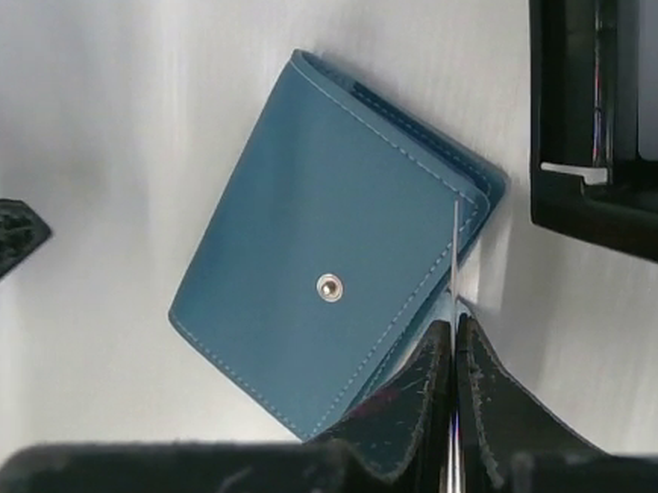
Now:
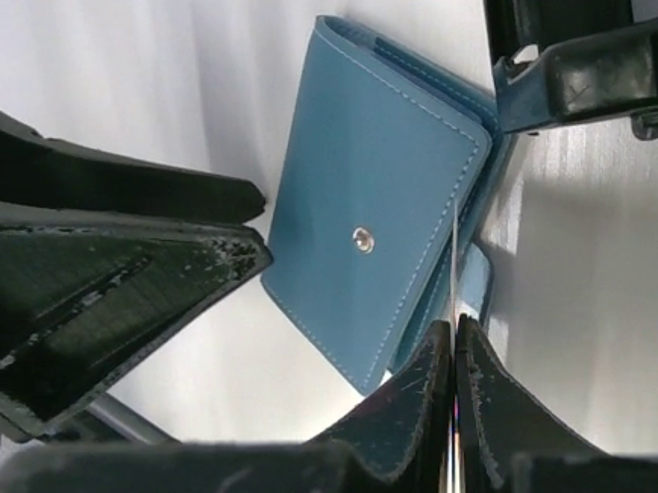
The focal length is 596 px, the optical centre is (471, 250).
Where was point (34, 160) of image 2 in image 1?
out of view
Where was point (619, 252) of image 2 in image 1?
[588, 310]
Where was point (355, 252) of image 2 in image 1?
[317, 300]
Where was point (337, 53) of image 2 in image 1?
[316, 91]
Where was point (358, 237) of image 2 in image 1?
[325, 284]
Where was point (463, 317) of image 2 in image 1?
on the gripper
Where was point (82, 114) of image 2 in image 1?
out of view
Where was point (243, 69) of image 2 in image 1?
[156, 77]
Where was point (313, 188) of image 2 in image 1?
[263, 227]
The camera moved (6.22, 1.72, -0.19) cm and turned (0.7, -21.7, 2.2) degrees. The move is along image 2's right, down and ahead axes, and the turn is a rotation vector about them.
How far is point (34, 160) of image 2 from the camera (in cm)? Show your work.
In image 1: out of view, so can't triangulate
Depth ≈ 20.9 cm
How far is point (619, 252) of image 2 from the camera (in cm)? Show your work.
In image 1: (588, 310)
Lens distortion: small
Corrected for the turn = (588, 310) rotated by (-0.7, 21.7, -2.2) degrees = (859, 318)
Disparity in x = 859 − 619 = 240 px
Pixels from centre = 859 − 471 = 388 px
Depth = (focal length × move right − pixels from centre × move ahead) ÷ disparity = (596 × 6.22 − 388 × (-0.19)) ÷ 240 = (3707.12 − (-73.72)) ÷ 240 = 3780.84 ÷ 240 = 15.8 cm
